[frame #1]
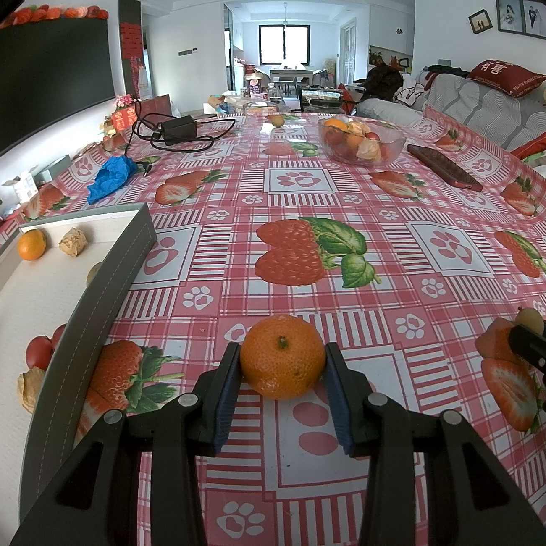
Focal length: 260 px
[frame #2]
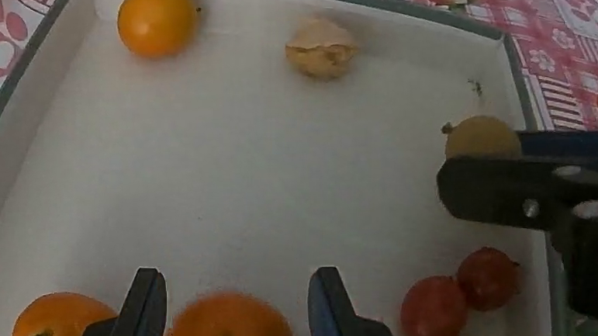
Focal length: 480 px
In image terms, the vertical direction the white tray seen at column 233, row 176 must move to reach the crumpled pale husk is up.
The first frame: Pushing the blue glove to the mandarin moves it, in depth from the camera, closer
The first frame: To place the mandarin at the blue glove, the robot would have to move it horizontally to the left in the image.
